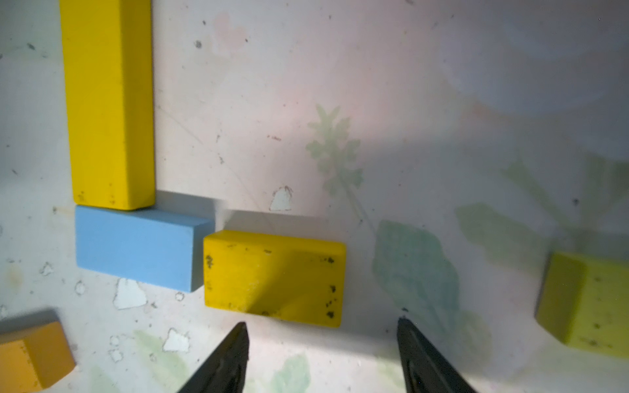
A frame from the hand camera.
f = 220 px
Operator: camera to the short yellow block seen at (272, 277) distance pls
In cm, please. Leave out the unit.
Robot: 8.9
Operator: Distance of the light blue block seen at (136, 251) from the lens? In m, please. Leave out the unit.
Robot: 0.100
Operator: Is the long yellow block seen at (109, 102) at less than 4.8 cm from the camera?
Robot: Nope.
